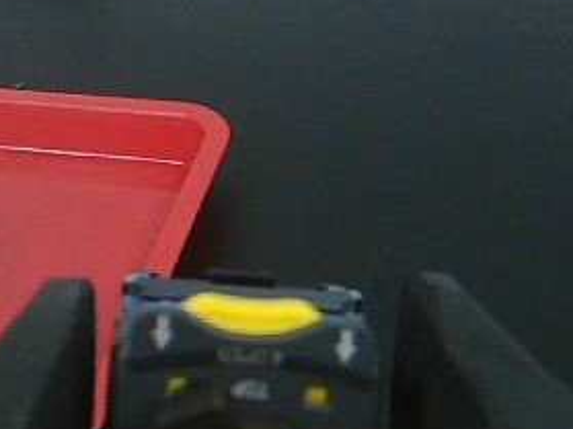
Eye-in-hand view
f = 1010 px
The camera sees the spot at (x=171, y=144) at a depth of 603 mm.
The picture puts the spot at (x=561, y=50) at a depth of 707 mm.
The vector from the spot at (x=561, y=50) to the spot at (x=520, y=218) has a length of 196 mm.
